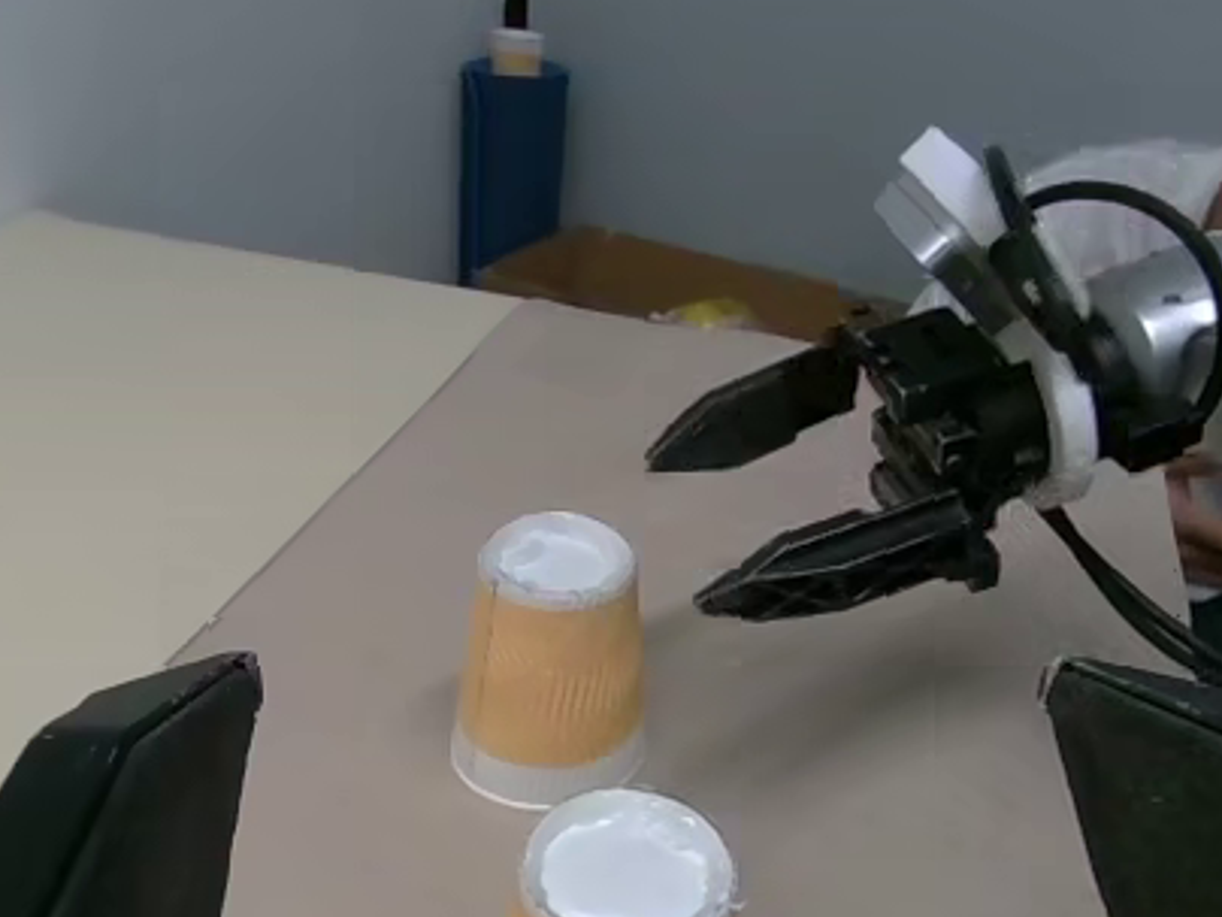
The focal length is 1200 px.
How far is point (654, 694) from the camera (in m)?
0.458
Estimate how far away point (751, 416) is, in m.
0.405
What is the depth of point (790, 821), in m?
0.407
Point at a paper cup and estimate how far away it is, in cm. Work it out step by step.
Location: (552, 679)
Edge pixels: (467, 659), (639, 659)
Size in pixels = 639 − 467 = 172 px
Actual size ≈ 5.7 cm
Depth = focal length × actual size ÷ size in pixels = 1200 × 5.7 ÷ 172 = 39.8 cm
